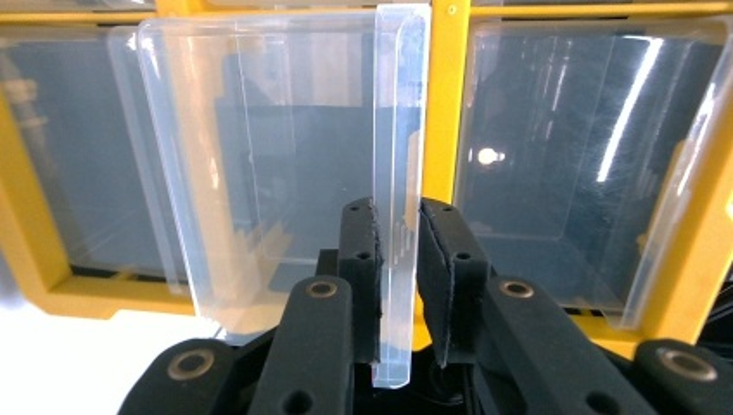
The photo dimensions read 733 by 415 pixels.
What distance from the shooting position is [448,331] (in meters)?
0.078

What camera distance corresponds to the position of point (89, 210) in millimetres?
179

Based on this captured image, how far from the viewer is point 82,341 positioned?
0.228m

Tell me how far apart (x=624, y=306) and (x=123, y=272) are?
233mm

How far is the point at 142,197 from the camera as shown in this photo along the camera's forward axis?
0.563 ft

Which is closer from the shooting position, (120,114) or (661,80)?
(661,80)

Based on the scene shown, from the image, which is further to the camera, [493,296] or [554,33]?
[554,33]

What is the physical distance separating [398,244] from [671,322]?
126 mm

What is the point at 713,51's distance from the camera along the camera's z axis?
12.3 cm

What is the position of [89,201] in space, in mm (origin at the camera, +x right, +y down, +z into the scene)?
(-131, -3, 177)

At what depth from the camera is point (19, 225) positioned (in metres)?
0.169

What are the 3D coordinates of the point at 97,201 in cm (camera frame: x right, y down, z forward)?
(-12.7, -0.3, 17.6)

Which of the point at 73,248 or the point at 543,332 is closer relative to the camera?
the point at 543,332

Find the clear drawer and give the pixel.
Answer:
(286, 173)

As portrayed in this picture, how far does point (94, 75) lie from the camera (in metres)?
0.150

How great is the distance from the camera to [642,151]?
0.147 metres

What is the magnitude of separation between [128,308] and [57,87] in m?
0.103

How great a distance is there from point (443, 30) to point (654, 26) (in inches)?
2.87
